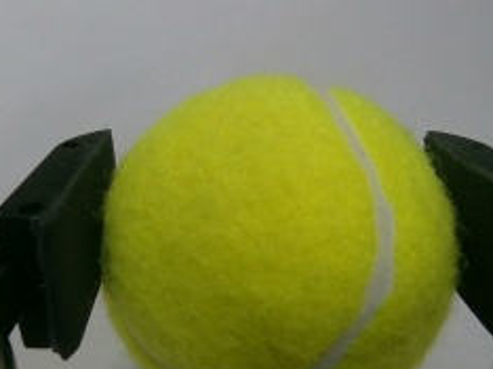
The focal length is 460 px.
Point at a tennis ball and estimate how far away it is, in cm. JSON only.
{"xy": [283, 249], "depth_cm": 7.3}
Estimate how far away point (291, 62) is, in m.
0.233
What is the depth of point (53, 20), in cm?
22.8
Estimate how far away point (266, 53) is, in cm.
23.4
